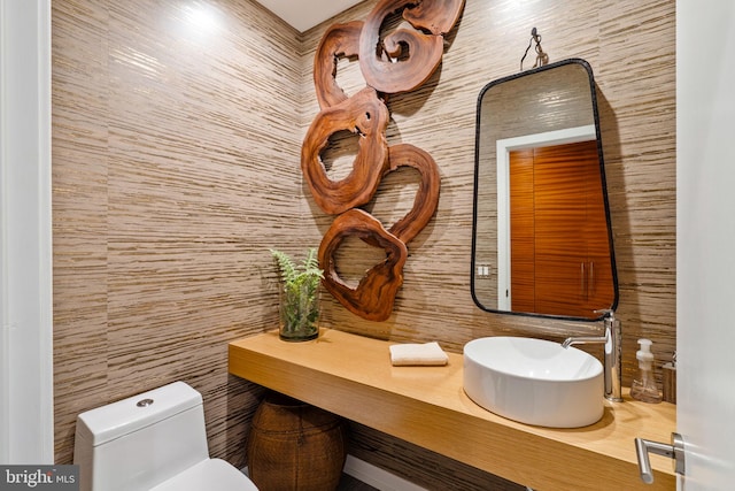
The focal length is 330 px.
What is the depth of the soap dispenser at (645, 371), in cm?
106.9
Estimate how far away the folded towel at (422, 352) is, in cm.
135.4
